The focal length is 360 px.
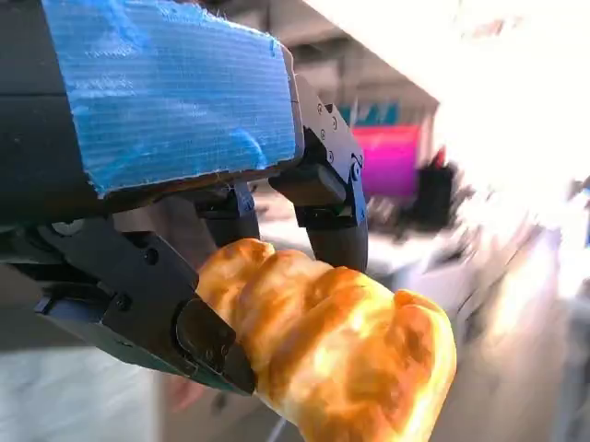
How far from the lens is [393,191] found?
1427mm

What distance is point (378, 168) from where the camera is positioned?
1439 millimetres

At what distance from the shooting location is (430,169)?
137.7 centimetres

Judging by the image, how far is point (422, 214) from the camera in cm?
140.6
